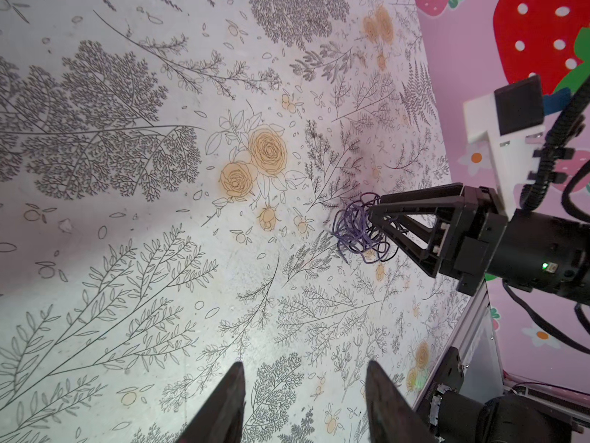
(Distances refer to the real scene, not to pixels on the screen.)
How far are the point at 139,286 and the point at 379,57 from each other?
0.372 meters

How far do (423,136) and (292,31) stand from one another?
0.879ft

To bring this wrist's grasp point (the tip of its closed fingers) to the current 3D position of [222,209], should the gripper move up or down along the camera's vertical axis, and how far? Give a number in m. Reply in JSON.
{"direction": "up", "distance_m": 0.063}

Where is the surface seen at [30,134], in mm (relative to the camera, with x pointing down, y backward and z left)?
(-43, -139, 139)

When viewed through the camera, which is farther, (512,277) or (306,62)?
(306,62)

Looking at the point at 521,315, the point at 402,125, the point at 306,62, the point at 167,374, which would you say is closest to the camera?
the point at 167,374

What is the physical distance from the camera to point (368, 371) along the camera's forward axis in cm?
8.9

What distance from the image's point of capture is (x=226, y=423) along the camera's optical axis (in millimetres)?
70

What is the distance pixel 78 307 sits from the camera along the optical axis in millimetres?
143

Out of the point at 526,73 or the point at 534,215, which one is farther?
the point at 526,73

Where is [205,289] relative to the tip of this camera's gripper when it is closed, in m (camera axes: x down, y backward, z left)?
(-0.007, -0.093, 0.069)

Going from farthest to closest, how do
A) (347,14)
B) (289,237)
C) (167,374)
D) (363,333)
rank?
(347,14), (363,333), (289,237), (167,374)

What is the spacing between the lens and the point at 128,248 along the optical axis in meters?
0.159

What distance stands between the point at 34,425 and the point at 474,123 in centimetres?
31.9

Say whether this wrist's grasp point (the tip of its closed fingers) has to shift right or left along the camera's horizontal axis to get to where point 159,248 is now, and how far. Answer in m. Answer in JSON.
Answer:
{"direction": "left", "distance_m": 0.094}

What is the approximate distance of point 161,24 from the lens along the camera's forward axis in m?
0.181

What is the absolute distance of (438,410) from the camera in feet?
1.121

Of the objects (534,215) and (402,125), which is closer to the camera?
(534,215)

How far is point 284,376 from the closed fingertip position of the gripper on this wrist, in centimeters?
14.8

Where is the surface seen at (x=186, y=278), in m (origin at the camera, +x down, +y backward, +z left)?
(0.038, -0.177, 0.076)

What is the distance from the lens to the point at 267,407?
0.206 metres

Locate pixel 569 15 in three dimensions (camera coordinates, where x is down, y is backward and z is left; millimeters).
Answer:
(-267, -339, -381)

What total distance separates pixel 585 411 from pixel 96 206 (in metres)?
0.858

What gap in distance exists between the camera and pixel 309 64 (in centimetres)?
26.1

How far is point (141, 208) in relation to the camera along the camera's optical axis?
165 millimetres

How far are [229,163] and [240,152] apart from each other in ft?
0.044

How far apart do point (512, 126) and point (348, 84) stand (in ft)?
0.590
